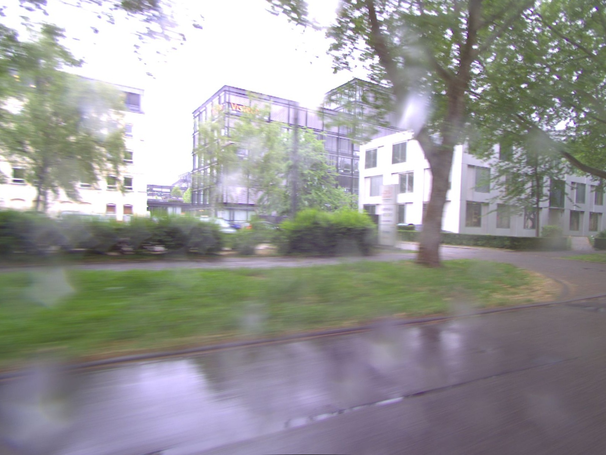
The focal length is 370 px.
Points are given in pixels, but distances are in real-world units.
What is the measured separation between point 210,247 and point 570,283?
11523 millimetres

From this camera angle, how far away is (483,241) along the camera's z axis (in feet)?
79.9

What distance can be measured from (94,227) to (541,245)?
26.1 metres

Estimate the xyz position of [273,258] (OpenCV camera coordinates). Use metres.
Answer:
(-1.06, 1.09, 13.54)

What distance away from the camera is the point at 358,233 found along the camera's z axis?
16818 mm

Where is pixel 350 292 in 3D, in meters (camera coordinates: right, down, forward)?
(0.98, 1.28, 7.64)

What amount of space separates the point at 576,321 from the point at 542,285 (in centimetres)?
413

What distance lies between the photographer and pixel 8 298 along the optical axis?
637 centimetres

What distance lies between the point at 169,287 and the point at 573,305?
8.59 m

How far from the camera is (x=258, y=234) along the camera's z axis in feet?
48.3

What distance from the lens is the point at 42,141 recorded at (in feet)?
77.6

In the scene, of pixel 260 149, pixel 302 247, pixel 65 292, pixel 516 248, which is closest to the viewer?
pixel 65 292

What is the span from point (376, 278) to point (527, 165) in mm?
24992

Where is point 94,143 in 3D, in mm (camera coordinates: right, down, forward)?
(-14370, -5559, 26096)

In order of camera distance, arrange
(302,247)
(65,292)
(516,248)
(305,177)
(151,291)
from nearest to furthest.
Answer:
(65,292)
(151,291)
(302,247)
(516,248)
(305,177)

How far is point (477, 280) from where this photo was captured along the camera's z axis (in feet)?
31.2

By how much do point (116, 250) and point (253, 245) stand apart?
4.79 metres

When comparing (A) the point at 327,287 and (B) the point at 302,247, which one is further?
(B) the point at 302,247

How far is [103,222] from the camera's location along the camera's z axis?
38.7ft

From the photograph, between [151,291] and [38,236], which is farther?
[38,236]

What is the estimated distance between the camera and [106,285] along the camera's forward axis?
24.1 ft

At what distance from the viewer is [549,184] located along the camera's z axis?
95.5 feet

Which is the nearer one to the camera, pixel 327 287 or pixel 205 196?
pixel 327 287
